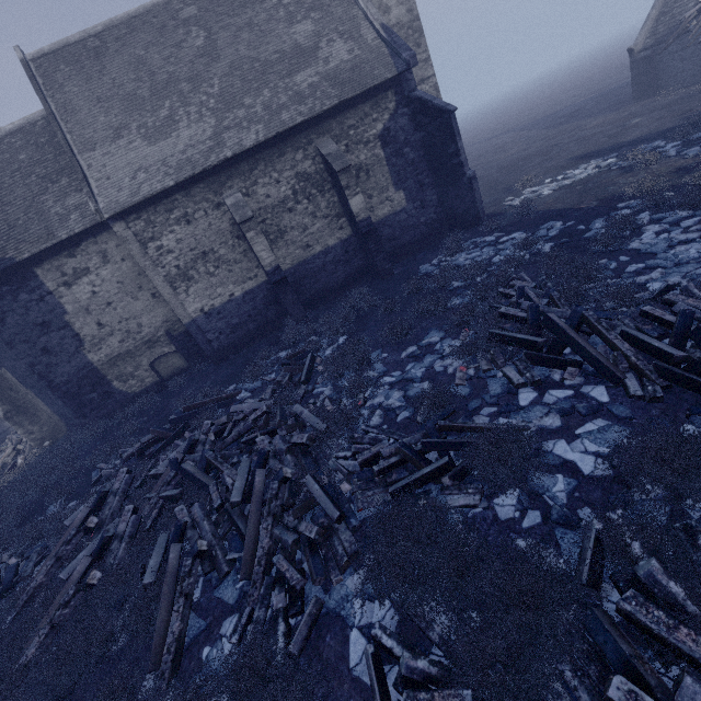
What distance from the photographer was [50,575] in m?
7.75

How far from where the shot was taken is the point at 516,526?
4652mm

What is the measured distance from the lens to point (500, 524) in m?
4.77

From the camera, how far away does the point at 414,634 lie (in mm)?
4145

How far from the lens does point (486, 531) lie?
4758 millimetres

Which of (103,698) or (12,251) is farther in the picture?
(12,251)

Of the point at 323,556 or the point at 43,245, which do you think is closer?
the point at 323,556

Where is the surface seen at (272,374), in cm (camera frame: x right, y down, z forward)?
(-276, 83, 1236)

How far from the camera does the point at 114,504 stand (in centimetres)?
873

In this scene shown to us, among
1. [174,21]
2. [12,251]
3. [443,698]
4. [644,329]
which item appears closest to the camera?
[443,698]

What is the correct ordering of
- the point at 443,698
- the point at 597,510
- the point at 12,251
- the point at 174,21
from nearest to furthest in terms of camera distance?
the point at 443,698 < the point at 597,510 < the point at 12,251 < the point at 174,21

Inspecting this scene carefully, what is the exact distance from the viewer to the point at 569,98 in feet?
143

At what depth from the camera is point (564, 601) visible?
3656 millimetres

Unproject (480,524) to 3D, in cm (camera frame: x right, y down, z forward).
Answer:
(181, 242, 488)

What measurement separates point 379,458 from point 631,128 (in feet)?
77.1

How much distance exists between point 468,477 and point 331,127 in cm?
1423

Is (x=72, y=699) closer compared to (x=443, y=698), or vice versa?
(x=443, y=698)

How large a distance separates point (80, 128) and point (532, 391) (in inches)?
698

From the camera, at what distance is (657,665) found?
3104mm

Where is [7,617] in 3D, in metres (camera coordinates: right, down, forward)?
(-7.19, 5.58, 7.34)

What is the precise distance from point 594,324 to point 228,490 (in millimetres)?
7972

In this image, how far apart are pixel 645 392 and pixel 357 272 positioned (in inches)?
495

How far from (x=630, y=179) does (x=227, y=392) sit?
1670cm
